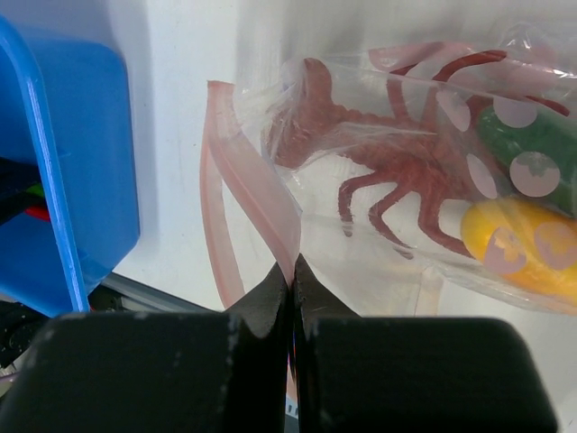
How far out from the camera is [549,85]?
0.241 metres

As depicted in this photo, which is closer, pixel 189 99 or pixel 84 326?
pixel 84 326

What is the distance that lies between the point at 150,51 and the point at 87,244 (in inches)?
8.00

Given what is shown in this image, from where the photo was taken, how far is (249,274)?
0.438 m

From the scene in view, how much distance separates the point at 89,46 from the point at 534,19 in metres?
0.353

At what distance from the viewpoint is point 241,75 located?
12.92 inches

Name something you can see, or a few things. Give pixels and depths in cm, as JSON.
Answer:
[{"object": "yellow fruit", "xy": [514, 244], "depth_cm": 25.3}, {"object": "zip-top bag", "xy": [406, 108], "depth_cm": 28.3}]

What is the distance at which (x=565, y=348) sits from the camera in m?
0.326

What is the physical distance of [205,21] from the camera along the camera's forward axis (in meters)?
0.322

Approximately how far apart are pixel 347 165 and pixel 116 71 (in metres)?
0.240

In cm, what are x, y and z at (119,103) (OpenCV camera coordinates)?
(-16.6, -10.8, 35.2)

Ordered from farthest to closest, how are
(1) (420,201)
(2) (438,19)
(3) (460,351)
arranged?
(1) (420,201)
(2) (438,19)
(3) (460,351)

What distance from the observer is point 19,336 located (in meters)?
0.471

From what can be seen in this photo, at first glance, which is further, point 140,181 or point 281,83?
point 140,181

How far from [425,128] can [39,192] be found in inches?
18.86

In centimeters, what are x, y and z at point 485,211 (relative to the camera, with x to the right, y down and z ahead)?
(15.6, 0.0, 26.6)

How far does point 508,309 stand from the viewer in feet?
1.101

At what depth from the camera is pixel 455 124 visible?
26.7 cm
